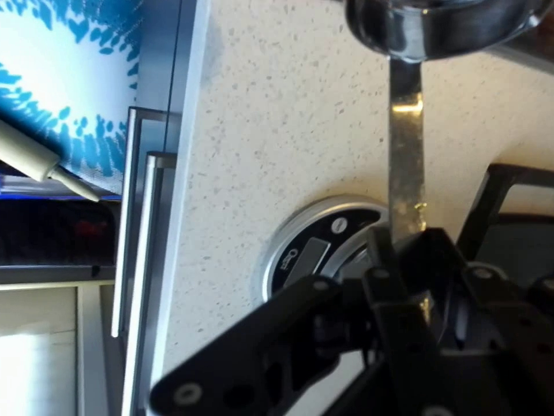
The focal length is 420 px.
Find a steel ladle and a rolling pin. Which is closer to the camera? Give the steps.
Steel ladle: at (407, 144), depth ~ 16.6 cm
Rolling pin: at (7, 136), depth ~ 76.4 cm
Compare the depths: 16.6 < 76.4
Answer: steel ladle
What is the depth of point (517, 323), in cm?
9.6
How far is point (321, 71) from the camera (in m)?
0.323
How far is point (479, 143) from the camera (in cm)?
44.4
